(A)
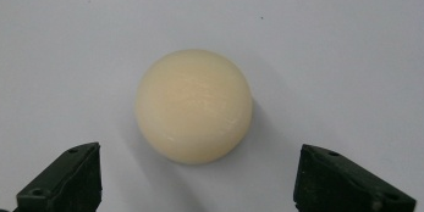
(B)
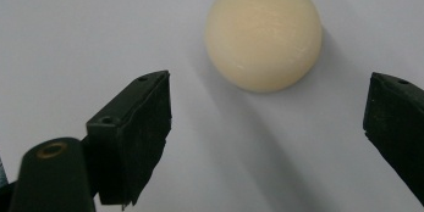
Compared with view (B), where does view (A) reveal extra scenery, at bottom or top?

top

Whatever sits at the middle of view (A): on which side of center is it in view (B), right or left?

right

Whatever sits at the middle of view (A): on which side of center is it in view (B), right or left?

right

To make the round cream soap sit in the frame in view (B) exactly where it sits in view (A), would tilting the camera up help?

yes

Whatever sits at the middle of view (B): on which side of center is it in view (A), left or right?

left

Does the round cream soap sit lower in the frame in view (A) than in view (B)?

yes

